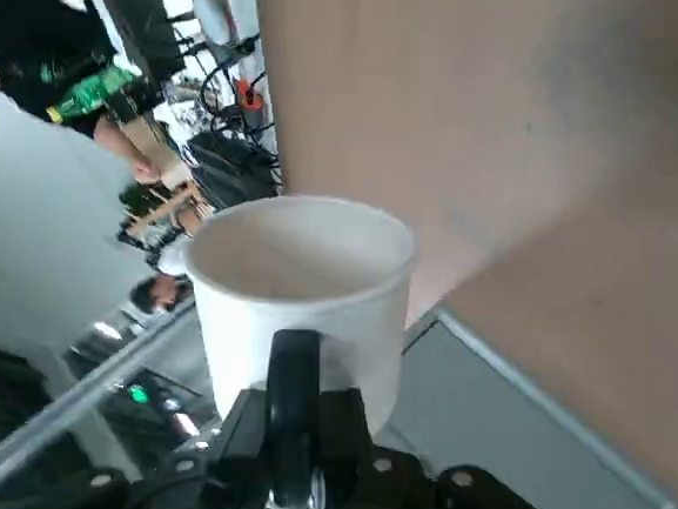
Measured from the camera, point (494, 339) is 22.5 in away.
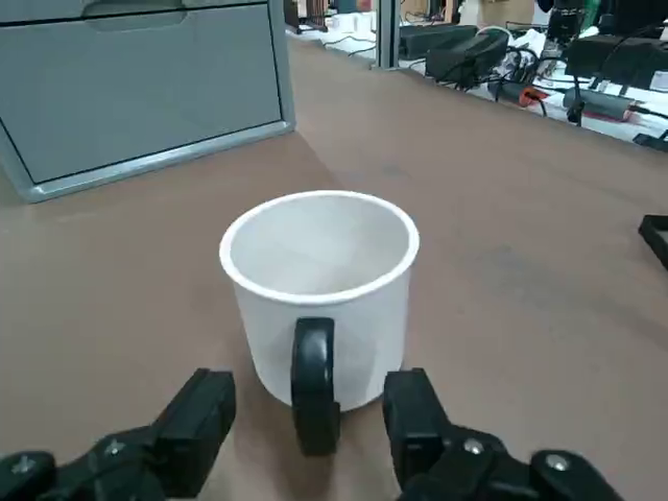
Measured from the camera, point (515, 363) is 9.2 in away.
